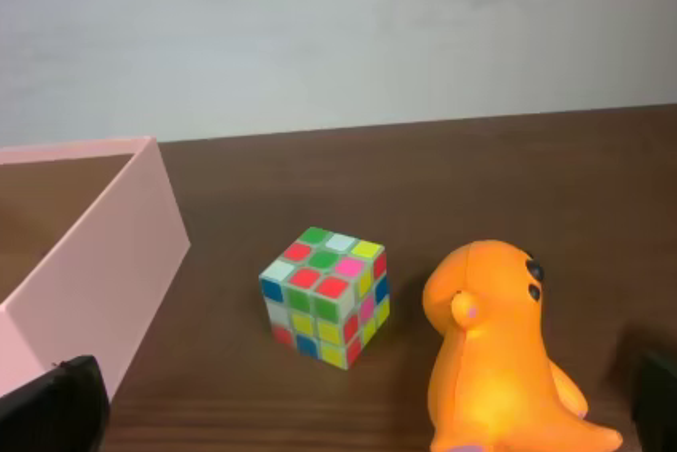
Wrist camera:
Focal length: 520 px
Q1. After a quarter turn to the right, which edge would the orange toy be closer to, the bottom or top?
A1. Bottom

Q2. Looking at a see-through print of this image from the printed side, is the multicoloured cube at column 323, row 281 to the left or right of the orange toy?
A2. Left

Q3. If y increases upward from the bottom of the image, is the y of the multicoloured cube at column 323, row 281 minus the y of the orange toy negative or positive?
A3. Positive

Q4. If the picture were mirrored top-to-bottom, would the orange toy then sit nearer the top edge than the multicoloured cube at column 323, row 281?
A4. Yes

